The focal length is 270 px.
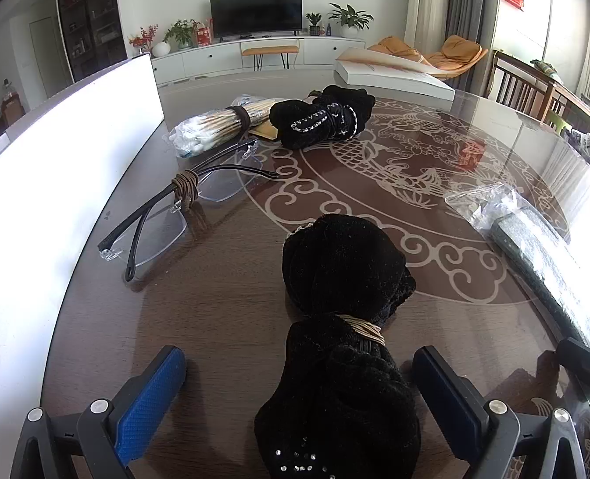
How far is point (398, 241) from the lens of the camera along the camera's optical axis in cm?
15.8

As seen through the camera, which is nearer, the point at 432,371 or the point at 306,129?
the point at 432,371

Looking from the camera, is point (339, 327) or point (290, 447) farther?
point (339, 327)

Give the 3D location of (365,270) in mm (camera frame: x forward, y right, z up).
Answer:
(98, 26, -11)

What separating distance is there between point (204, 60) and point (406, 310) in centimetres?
296.0

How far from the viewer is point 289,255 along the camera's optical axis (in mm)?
114

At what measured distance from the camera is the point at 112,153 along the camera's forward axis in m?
0.20

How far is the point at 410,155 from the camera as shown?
0.23 metres

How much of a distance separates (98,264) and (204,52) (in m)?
2.87

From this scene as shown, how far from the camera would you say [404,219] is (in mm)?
171

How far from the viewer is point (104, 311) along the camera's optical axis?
0.412 feet

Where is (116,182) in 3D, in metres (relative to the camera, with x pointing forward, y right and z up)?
(0.209, -0.166, 0.058)

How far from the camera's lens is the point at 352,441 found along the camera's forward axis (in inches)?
2.32

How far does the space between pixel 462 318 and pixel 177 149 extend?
244mm

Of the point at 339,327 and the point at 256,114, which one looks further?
the point at 256,114

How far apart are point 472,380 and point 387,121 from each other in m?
0.28

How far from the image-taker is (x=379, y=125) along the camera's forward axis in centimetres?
27.4

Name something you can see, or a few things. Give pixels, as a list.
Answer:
- brown band (186,186)
